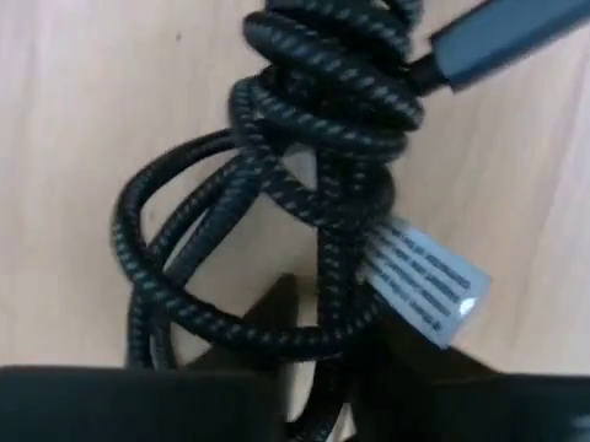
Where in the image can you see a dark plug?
[520, 30]

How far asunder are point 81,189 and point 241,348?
8.0 centimetres

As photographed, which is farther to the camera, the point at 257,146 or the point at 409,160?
the point at 409,160

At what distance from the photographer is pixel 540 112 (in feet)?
0.388

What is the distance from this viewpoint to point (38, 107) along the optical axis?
4.50 inches

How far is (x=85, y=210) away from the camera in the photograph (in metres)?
0.116

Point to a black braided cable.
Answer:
[287, 184]

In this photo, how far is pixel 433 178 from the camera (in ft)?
0.386

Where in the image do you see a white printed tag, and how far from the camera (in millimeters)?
(420, 276), 82 millimeters

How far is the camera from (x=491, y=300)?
12.0cm

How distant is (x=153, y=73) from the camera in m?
0.115

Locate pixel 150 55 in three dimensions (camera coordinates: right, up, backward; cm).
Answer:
(-4.3, 4.9, -11.5)

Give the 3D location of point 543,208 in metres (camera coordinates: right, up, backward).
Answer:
(0.074, 0.004, -0.121)

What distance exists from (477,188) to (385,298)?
5.4 centimetres

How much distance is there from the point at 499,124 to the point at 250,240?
0.080 m

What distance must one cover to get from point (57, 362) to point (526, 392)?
126 millimetres

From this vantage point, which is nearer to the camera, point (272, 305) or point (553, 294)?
point (272, 305)

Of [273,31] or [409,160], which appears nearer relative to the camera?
[273,31]

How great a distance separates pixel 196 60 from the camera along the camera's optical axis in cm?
11.6

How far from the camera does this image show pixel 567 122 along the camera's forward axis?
119 millimetres
